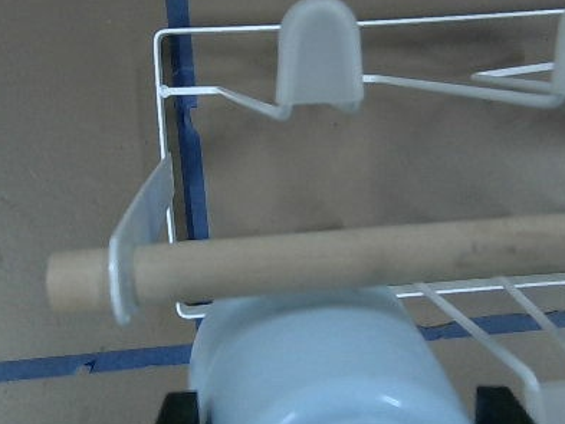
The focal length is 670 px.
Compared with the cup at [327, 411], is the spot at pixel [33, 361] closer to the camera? no
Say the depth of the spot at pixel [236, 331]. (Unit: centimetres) 17.3 cm
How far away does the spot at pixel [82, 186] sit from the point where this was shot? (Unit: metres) 0.314 m
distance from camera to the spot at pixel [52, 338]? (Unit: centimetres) 32.6 cm
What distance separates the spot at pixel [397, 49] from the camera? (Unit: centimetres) 31.3 cm
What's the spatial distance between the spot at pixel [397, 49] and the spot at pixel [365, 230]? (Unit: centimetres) 18.3 cm
